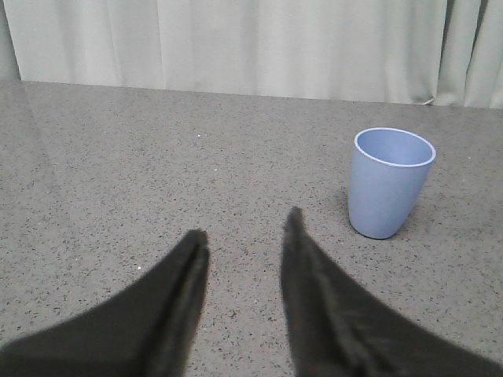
Question: Find the depth of the blue cup at 387,198.
A. 0.238 metres
B. 0.386 metres
Answer: B. 0.386 metres

